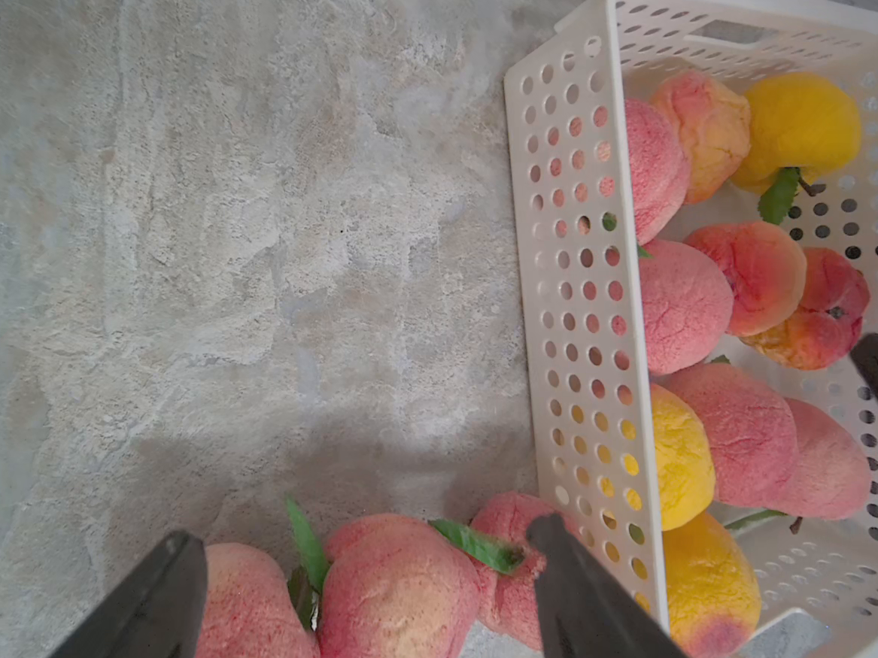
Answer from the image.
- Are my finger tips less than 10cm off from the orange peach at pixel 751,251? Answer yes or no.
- No.
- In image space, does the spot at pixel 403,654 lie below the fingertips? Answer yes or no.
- Yes.
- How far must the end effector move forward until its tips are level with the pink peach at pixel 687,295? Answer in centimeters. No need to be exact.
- About 15cm.
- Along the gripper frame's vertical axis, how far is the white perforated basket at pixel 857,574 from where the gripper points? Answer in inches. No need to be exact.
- 9in down.
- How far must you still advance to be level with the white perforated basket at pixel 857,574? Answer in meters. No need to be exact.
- About 0.14m.
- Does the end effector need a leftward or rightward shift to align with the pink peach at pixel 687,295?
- Right.
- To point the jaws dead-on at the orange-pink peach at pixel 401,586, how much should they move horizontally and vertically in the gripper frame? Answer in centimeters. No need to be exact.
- 1cm to the right, 10cm down.
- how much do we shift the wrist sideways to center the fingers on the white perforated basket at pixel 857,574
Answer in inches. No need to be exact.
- 12in to the right.
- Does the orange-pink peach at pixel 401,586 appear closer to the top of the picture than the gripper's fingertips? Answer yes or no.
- No.
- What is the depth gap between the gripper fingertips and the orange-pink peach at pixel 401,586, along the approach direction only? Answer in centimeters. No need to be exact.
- About 5cm.
